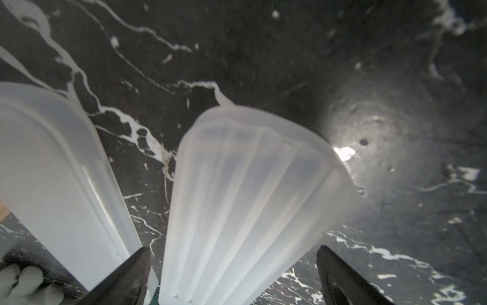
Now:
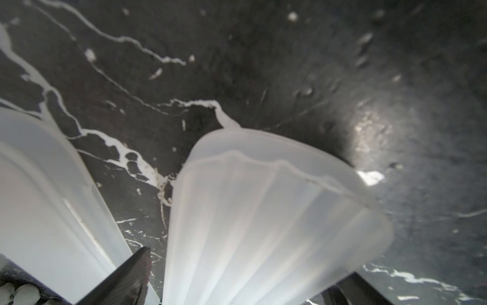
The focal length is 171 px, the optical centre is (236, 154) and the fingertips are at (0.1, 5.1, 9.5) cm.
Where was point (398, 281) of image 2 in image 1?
[376, 258]
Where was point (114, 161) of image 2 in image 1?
[126, 136]
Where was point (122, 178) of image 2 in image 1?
[132, 153]
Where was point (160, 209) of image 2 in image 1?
[164, 184]
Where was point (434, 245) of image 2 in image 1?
[403, 219]
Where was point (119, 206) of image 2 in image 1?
[127, 181]
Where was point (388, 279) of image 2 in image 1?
[367, 255]
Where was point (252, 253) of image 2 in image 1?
[243, 216]
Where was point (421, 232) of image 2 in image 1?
[391, 206]
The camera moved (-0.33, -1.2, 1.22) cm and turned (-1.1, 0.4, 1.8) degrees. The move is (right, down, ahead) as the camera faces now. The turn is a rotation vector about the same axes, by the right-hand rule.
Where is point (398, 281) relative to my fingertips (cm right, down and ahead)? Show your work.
In image 1: (376, 258)
Lens distortion: small
With the camera's turn undone = (376, 258) rotated by (1.1, -0.4, -1.8) degrees = (376, 249)
Shift in y = 249 - 281 = -32 px
Pixels from centre = 249 - 154 = 95 px
Depth = (focal length * move down - pixels from centre * move ahead) / shift = (171 * (-1.2) - 95 * 1.22) / (-32) = (-205.2 - 115.9) / (-32) = -321.1 / (-32) = 10.0 cm
Right of the camera: about 9.5 cm
Down from the camera: about 7.0 cm
Offset = (right, down, depth) - fingertips = (9.5, 7.0, 10.0) - (0.1, 5.1, 9.5) = (9.4, 1.9, 0.5) cm
Between the fingers? no
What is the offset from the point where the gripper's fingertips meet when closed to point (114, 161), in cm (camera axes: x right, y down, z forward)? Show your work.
In image 1: (126, 136)
Lens distortion: small, but non-square pixels can throw off triangulation
Depth by eye: about 8.1 cm
Right of the camera = (x - centre x) * depth / focal length = (114 - 236) * 8.1 / 171 = -5.8 cm
Down from the camera = (y - centre y) * depth / focal length = (161 - 154) * 8.1 / 171 = 0.3 cm
Offset = (right, down, depth) - fingertips = (-5.8, 0.3, 8.1) - (0.1, 5.1, 9.5) = (-5.9, -4.8, -1.4) cm
Between the fingers? no
